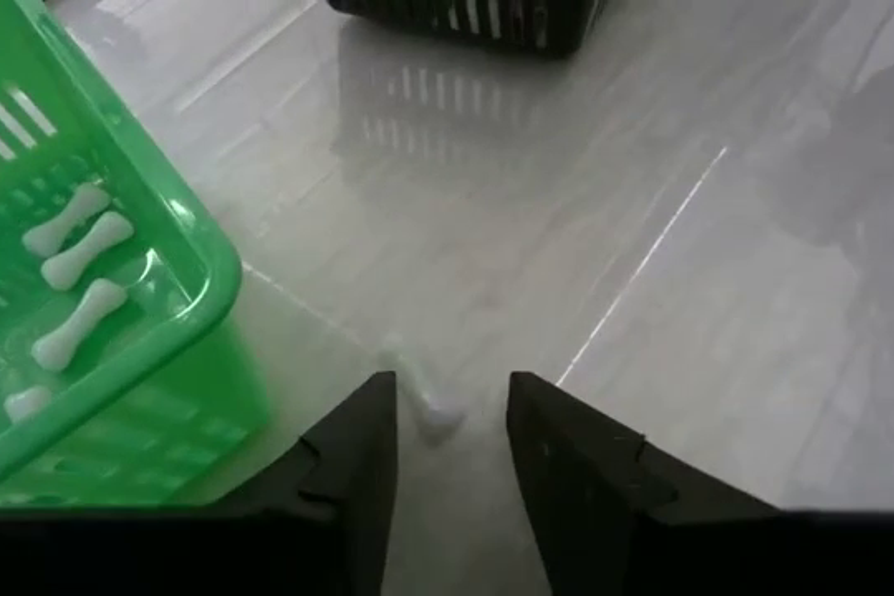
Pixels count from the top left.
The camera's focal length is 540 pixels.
(1) Sideways, where's the small white bone at column 436, row 411 compared to the fingertips in mm? Use signs: + is left.
Solution: 4
(2) please estimate depth for the small white bone at column 436, row 411
I need it in mm.
Solution: 112
(3) Up-down offset from the TCP line to the small white bone at column 436, row 411, per the wrist camera in mm? Positive means up.
Solution: -4
